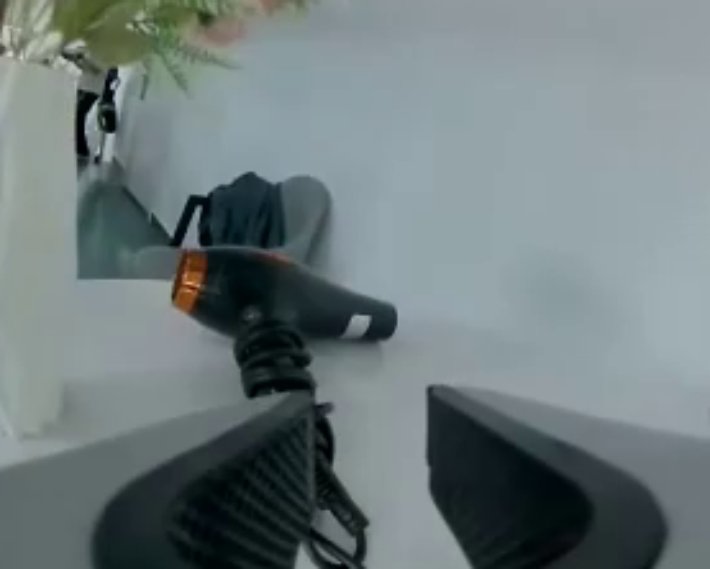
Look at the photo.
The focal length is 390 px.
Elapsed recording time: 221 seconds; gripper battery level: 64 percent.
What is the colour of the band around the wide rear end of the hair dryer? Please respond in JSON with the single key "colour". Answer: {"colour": "orange"}
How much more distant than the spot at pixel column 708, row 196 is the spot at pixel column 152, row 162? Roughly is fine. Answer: 186 cm.
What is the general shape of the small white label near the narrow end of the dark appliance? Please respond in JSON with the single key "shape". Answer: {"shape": "rectangular"}
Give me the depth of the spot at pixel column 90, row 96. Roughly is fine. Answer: 325 cm.
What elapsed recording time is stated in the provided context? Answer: 221 seconds
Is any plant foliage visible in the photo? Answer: Yes, foliage is visible at the top left of the photo.
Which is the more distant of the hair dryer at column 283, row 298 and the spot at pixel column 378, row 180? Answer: The spot at pixel column 378, row 180.
